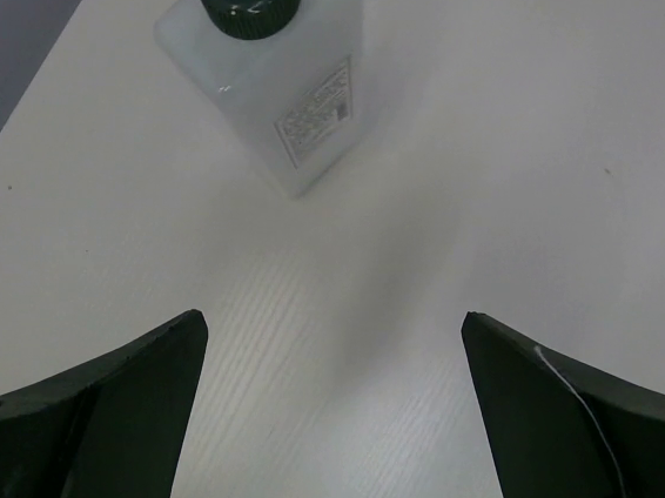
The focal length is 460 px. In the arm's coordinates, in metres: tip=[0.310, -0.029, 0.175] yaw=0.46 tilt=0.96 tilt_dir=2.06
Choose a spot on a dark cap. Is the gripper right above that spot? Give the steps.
Dark cap: pixel (250, 6)
Spot straight below the gripper: (348, 320)
Gap right in the image ≈ -0.029 m
Gap up in the image ≈ 0.104 m
Image right, in the arm's axes = (cos(yaw), sin(yaw)) = (cos(0.46), sin(0.46)) = (0.896, 0.444)
Image up, in the arm's axes = (-sin(yaw), cos(yaw)) = (-0.444, 0.896)
Move = gap right * image right + gap up * image up = -0.029 * (0.896, 0.444) + 0.104 * (-0.444, 0.896) = (-0.072, 0.080) m
Target = tip + move = (0.310, -0.029) + (-0.072, 0.080) = (0.238, 0.051) m
Distance to move = sqrt((-0.072)^2 + 0.080^2) = 0.108 m
Lined up (within 0.02 m)? 0.108 >= 0.02, so no
